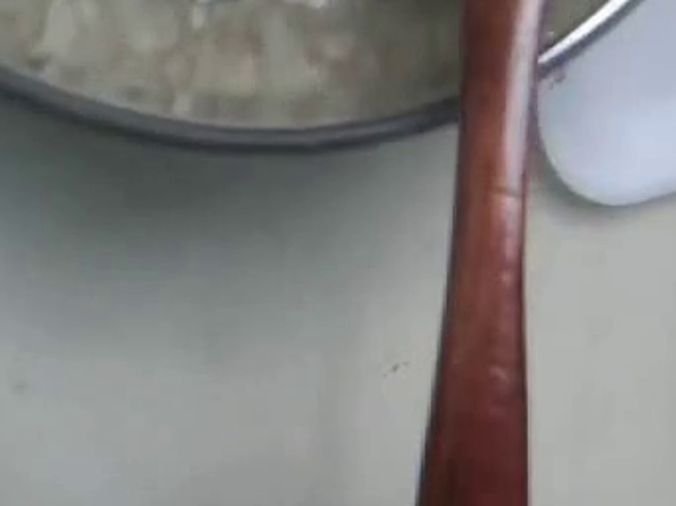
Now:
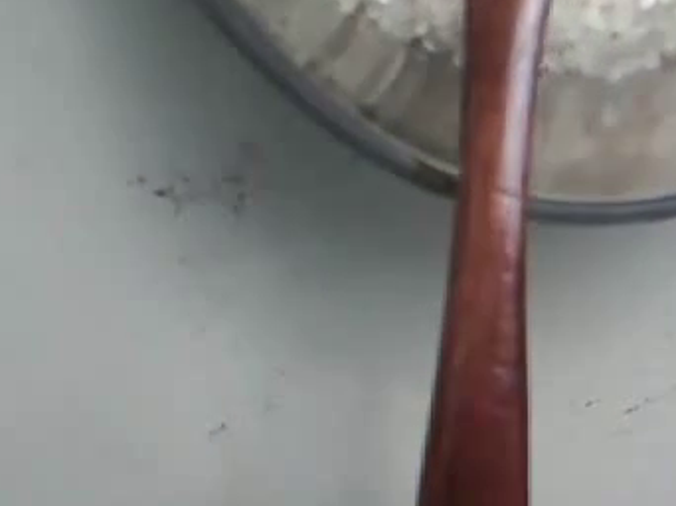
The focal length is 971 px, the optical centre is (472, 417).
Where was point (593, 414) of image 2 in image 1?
[404, 378]
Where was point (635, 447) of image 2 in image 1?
hidden
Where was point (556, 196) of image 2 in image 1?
[223, 129]
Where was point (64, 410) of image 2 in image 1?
out of view
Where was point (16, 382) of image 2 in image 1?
out of view
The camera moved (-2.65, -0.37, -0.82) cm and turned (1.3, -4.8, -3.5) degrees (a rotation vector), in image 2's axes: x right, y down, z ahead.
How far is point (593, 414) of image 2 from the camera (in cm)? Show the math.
Match in image 1: (404, 378)
Lens distortion: small
With the camera's turn undone = (404, 378) rotated by (-1.3, 4.8, 3.5) degrees = (487, 399)
Disparity in x = 487 - 593 = -106 px
Pixels from centre = 487 - 472 = 15 px
Depth = (focal length · move right - pixels from centre · move ahead) / disparity = (971 · (-2.65) - 15 · (-0.82)) / (-106) = (-2573.15 - (-12.3)) / (-106) = -2560.85 / (-106) = 24.2 cm
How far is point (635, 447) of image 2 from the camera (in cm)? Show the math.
Match in image 1: hidden, so can't triangulate
Depth ≈ 25.6 cm
